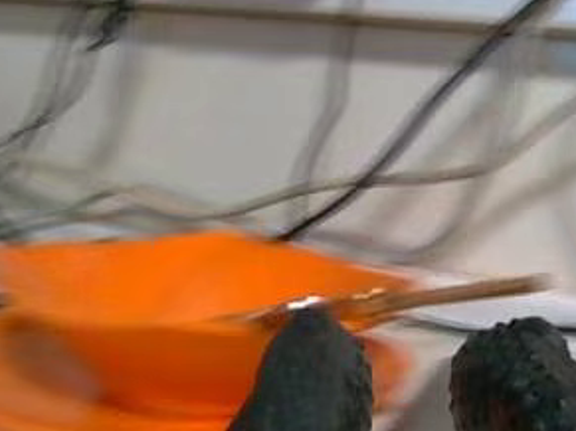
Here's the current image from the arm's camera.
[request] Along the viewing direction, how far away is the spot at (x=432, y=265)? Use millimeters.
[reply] Around 542 millimeters.
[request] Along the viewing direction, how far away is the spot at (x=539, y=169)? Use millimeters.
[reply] Around 507 millimeters.
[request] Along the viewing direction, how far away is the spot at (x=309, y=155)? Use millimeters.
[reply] Around 561 millimeters.
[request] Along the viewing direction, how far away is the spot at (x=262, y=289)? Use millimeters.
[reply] Around 444 millimeters.
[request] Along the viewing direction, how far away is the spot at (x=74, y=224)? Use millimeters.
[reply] Around 643 millimeters.
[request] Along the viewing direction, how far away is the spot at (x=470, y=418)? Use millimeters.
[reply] Around 95 millimeters.
